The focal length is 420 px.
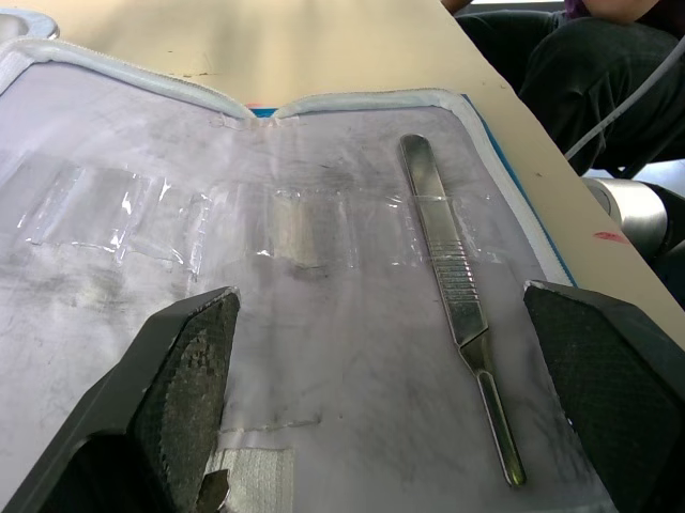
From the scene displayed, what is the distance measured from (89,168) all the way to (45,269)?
1.77 inches

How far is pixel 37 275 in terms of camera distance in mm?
105

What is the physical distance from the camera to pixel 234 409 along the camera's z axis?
0.087 meters

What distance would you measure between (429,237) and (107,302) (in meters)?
0.085

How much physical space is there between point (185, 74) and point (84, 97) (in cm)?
5.5

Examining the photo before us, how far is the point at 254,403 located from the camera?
88mm

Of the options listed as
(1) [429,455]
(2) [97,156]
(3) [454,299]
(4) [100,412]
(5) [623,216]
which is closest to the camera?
(4) [100,412]

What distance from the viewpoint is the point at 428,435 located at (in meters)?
0.083

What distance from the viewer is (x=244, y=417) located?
3.41 inches

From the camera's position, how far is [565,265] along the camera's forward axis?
11.9 centimetres

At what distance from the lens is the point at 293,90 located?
0.634ft

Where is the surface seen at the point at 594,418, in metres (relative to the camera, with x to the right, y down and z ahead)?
(0.044, 0.028, 0.072)

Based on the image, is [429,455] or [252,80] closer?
[429,455]

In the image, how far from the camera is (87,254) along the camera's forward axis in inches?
4.33

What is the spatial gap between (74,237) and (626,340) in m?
0.129

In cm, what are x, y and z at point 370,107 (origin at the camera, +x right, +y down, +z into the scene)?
(1.1, -6.0, 16.9)

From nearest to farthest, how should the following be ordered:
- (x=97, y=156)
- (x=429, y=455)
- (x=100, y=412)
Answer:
(x=100, y=412) → (x=429, y=455) → (x=97, y=156)

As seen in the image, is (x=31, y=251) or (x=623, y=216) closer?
(x=31, y=251)

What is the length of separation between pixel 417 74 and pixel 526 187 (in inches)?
3.92

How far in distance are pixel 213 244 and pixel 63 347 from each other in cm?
4.2

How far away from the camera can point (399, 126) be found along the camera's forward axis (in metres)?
0.160

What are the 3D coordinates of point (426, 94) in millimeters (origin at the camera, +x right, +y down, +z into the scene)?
(35, -67, 175)
